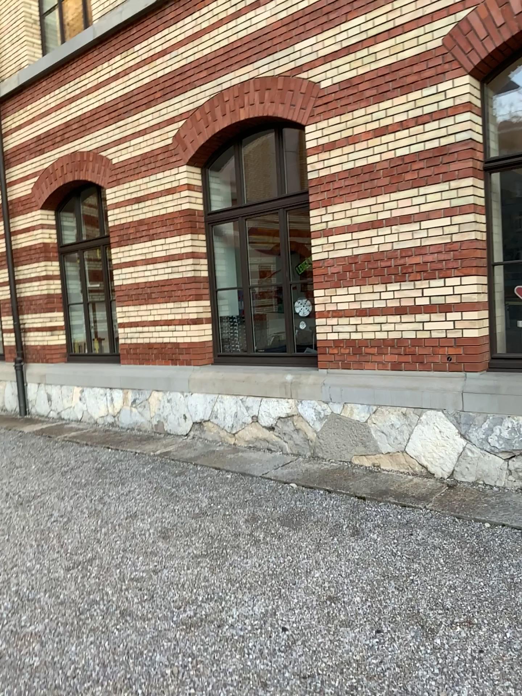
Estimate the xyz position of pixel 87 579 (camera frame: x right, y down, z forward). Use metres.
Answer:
(-1.06, 1.46, 3.54)

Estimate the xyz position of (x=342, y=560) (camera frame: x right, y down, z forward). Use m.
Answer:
(0.50, 1.33, 3.51)

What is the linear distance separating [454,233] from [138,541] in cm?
339

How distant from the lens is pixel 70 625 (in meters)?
3.02

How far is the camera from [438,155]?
4.75m

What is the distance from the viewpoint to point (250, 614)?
9.75ft

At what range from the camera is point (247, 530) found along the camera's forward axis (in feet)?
13.4

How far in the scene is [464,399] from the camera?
4660 millimetres

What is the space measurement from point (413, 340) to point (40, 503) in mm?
3494

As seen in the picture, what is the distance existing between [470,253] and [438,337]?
73cm

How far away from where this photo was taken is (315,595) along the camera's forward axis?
10.2 ft

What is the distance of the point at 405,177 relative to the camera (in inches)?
194

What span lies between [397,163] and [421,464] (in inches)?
102

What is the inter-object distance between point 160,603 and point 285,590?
690 millimetres

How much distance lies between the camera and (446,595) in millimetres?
3010

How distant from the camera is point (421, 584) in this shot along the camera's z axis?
10.3ft

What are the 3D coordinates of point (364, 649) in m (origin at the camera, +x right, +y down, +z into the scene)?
(0.47, 1.40, 2.61)
